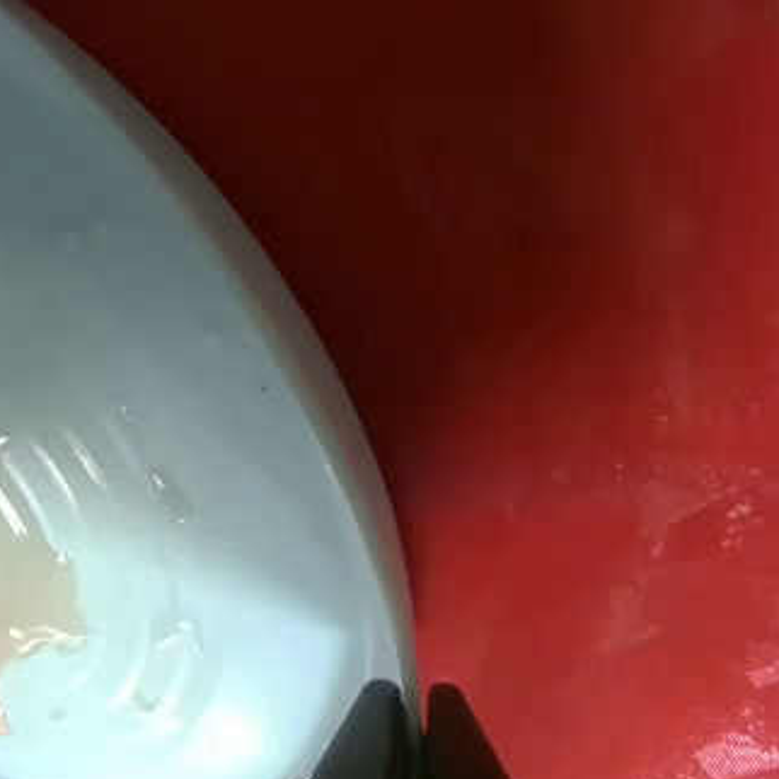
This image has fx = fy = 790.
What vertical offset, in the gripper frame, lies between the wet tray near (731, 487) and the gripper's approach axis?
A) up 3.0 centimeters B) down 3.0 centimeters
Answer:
A)
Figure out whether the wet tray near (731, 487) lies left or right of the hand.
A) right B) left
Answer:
A)
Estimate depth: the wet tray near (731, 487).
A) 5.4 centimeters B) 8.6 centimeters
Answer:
B)
